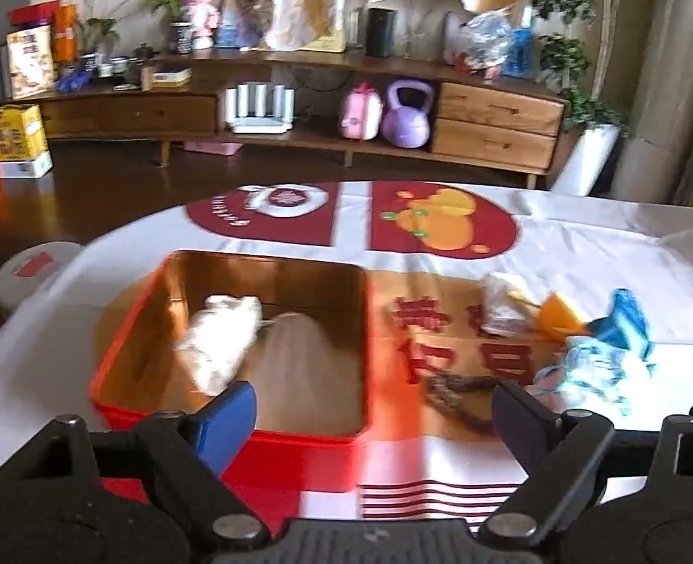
Would you say the surface at 458,109 is behind the surface at 238,228, depth-wise, from the camera's view?
Yes
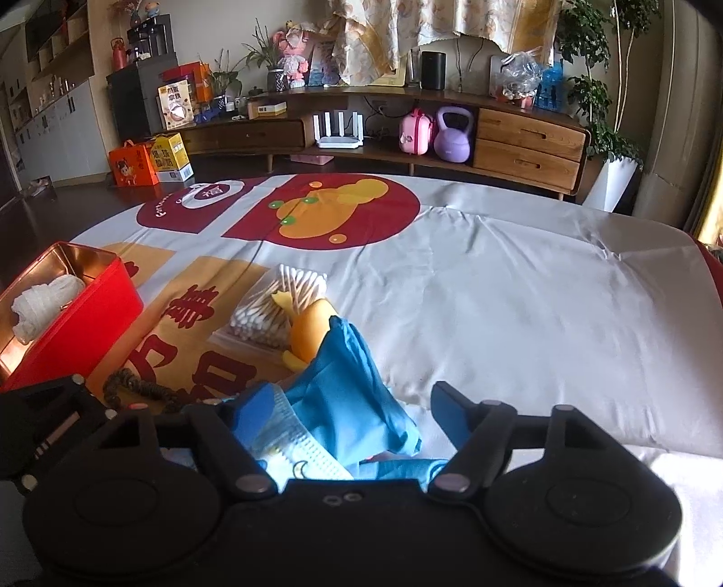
Would you say the surface at 581,97 is behind the surface at 306,153, depth-wise, from the camera's view?
No
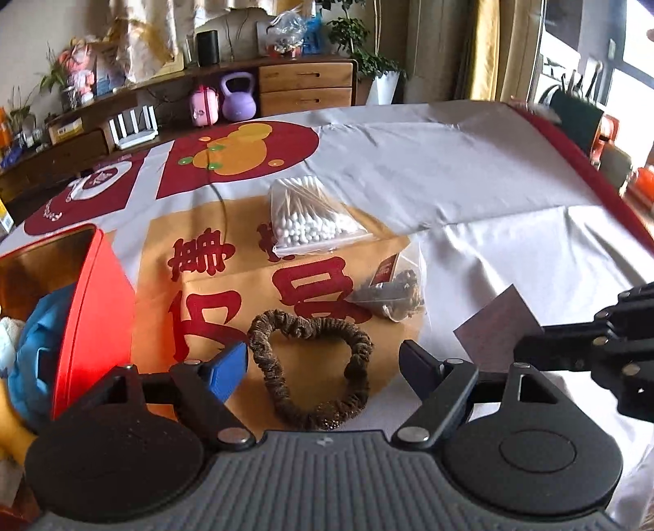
Would you say the surface at 371,61 is behind the surface at 440,307, depth-wise, from the camera's view?
Yes
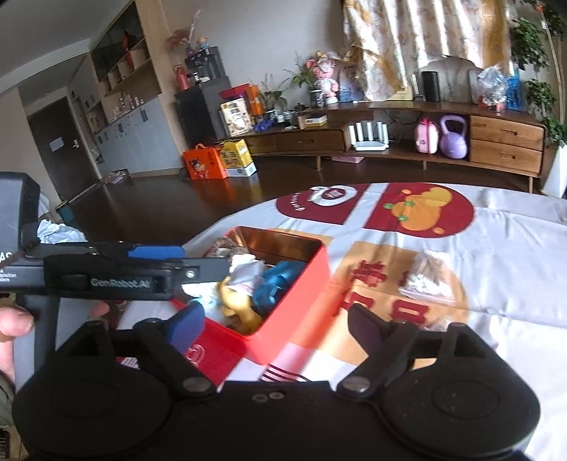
Would you say the surface at 199,58 is behind the surface at 428,215, depth-wise, from the camera's view?
Yes
